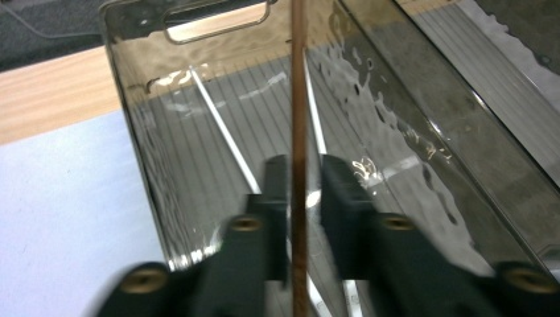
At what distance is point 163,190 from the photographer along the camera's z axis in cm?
15.5

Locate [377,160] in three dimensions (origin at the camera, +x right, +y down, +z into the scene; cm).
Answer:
(7.5, 0.1, 22.1)

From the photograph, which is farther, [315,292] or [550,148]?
[550,148]

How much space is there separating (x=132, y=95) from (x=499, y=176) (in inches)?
8.95

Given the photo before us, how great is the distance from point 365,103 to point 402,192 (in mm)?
69

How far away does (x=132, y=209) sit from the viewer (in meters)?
0.20

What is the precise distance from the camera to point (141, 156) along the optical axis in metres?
0.14

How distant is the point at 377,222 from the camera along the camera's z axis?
7.1 centimetres

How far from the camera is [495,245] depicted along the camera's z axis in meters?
0.14

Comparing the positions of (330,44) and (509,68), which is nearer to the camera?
(330,44)

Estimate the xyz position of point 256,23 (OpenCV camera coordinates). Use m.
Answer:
(-0.019, -0.115, 0.242)

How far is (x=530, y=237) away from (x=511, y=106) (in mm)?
149

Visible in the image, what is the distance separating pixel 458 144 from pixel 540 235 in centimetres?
6.7

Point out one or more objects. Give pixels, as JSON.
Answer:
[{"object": "brown chopstick", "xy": [299, 99]}]

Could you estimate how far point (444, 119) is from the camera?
0.638 ft

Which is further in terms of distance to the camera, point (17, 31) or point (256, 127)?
point (17, 31)

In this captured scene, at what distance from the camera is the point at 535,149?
24.3cm

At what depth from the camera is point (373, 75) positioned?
19.1 centimetres
